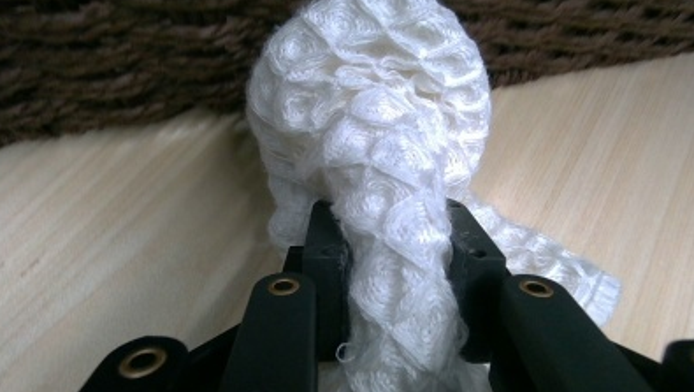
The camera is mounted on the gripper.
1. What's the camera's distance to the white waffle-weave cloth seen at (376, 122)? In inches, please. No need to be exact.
3 inches.
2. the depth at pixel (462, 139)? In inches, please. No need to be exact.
4 inches.
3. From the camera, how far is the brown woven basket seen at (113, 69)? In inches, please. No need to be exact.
4 inches.
